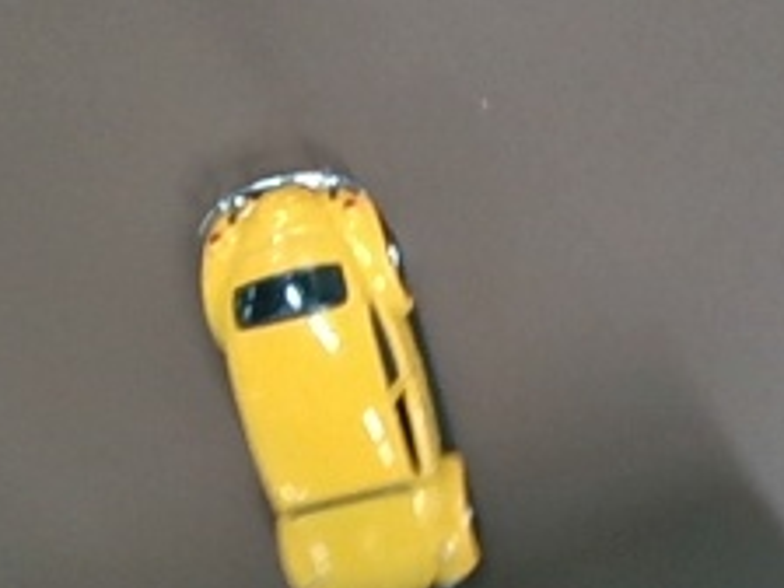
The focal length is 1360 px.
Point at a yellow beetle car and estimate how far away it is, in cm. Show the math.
Position in the image: (341, 397)
Edges: (238, 419), (429, 360)
Span in the image = √((429 − 238)² + (419 − 360)²) = 200 px
True span ≈ 4.7 cm
Depth = focal length × true span / span in the image = 1360 × 4.7 / 200 = 32.0 cm
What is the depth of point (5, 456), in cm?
34.8
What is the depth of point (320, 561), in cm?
33.1
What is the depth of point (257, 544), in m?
0.35
